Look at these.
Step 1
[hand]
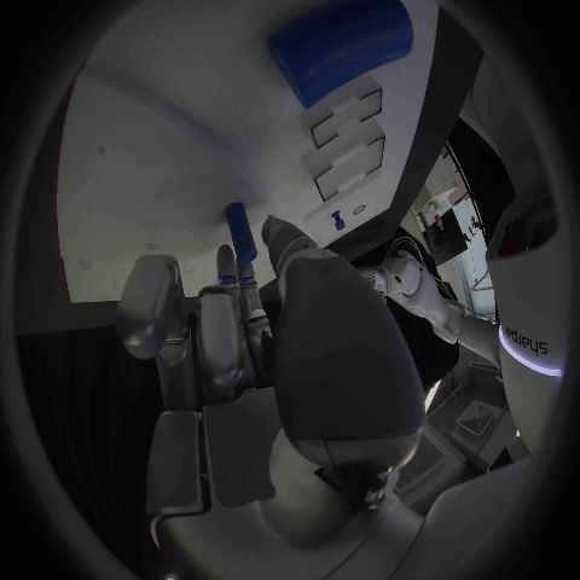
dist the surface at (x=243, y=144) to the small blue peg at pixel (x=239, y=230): 1.9 in
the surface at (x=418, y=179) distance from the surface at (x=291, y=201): 10.4 in
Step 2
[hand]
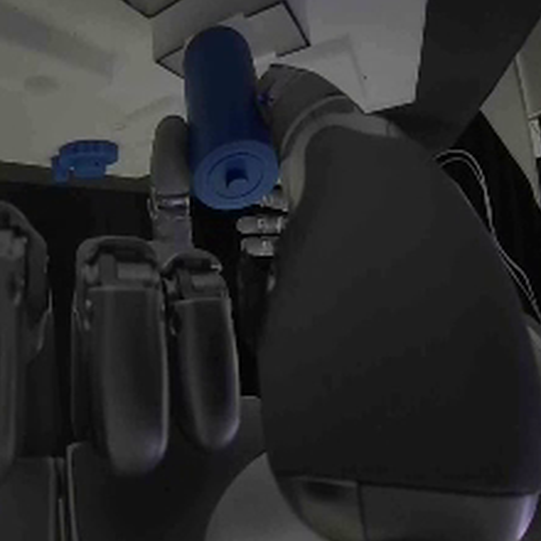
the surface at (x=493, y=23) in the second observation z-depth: 6.7 in
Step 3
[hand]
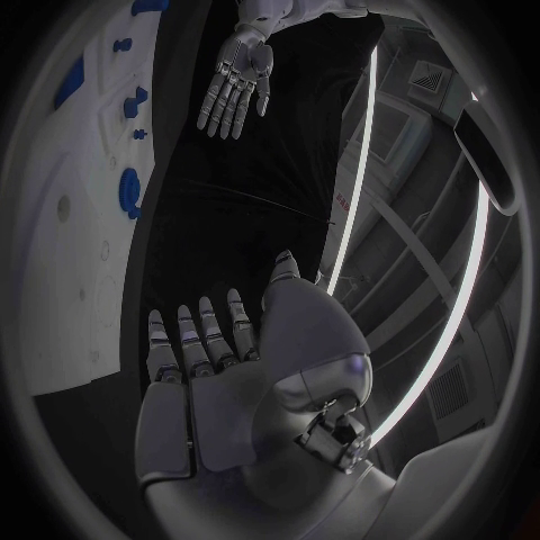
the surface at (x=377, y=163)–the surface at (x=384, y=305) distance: 64.9 in
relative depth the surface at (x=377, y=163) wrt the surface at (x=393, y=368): -10.0 in
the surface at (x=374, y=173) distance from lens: 60.7 in
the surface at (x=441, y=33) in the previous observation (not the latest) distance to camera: 7.0 in
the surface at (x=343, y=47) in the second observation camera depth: 7.1 in
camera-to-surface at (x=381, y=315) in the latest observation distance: 75.6 in
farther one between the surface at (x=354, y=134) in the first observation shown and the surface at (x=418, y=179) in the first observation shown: The surface at (x=418, y=179) in the first observation shown
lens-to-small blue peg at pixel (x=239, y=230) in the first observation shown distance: 4.5 in
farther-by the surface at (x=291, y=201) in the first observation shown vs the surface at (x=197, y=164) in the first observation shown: 3.5 in
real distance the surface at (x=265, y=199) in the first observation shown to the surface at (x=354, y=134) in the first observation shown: 3.3 in
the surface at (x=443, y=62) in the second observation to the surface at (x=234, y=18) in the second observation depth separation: 4.2 in
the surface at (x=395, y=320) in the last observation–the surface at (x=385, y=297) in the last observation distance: 12.6 in
